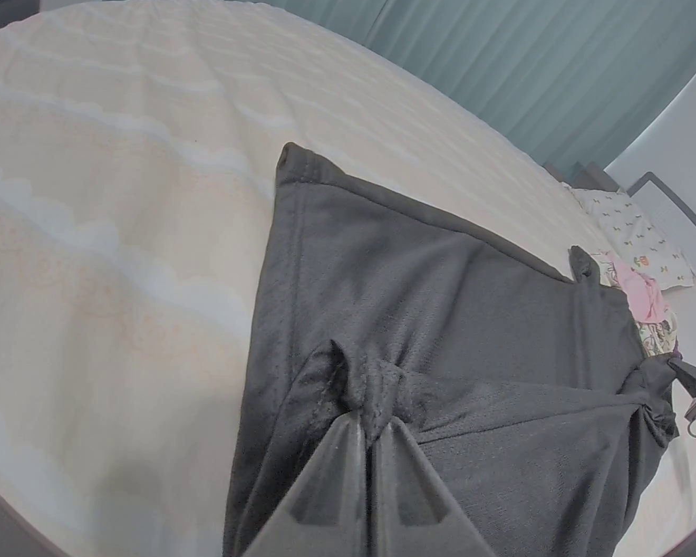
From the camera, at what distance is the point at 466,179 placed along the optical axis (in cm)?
31.4

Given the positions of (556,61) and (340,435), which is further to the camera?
(556,61)

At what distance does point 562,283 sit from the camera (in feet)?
0.845

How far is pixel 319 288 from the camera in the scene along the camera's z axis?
0.119m

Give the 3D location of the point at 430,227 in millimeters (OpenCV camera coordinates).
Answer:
(56, -36, 181)

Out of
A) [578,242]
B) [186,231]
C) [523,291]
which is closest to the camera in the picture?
[186,231]

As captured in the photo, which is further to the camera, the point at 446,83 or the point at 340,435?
the point at 446,83

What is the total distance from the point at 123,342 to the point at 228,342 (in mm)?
35

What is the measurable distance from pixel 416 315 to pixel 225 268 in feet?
0.294

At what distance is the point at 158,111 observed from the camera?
139 millimetres

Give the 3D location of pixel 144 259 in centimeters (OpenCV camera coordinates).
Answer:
(-7.8, -0.7, 9.1)

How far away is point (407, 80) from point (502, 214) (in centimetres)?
61.5

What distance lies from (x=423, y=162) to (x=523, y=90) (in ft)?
4.839

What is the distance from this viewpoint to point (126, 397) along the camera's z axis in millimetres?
65

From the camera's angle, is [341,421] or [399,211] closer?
[341,421]

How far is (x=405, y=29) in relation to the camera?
3.305ft

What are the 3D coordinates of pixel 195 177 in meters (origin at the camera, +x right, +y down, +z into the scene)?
(-0.077, -0.050, 0.124)

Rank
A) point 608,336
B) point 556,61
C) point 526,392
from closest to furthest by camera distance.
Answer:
point 526,392 < point 608,336 < point 556,61

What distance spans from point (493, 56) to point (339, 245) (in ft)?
5.193

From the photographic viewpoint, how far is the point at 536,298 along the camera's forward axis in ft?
0.676

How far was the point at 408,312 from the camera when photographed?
131mm

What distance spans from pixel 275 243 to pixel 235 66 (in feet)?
0.818

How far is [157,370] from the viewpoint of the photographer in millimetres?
75
